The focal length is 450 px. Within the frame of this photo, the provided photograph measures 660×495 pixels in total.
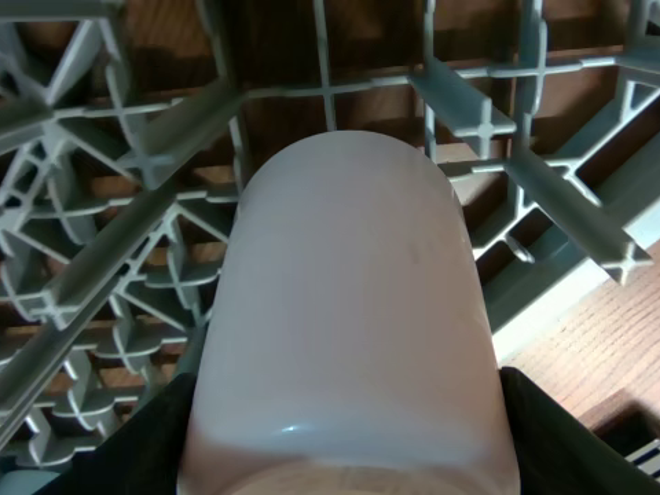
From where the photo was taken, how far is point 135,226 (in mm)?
165

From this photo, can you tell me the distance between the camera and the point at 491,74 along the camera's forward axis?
0.157 m

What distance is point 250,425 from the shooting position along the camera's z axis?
6.9cm

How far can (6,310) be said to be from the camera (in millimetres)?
229

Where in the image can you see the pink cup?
[352,303]

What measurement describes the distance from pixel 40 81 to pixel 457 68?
0.156 m

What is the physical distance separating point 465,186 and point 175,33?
0.433ft

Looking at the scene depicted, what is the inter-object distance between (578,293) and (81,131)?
0.703 ft

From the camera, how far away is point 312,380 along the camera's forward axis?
0.070 meters

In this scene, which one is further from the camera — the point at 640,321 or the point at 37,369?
the point at 640,321

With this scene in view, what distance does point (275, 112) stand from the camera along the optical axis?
0.595ft

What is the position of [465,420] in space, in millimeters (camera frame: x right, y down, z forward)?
(22, 28, 71)

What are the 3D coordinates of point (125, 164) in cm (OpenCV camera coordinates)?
(-7.7, -3.2, 17.3)

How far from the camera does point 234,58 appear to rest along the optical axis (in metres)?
0.174

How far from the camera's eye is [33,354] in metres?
0.158

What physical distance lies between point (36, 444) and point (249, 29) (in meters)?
0.251

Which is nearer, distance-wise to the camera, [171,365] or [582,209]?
[582,209]

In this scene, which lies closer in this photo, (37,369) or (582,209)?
(582,209)
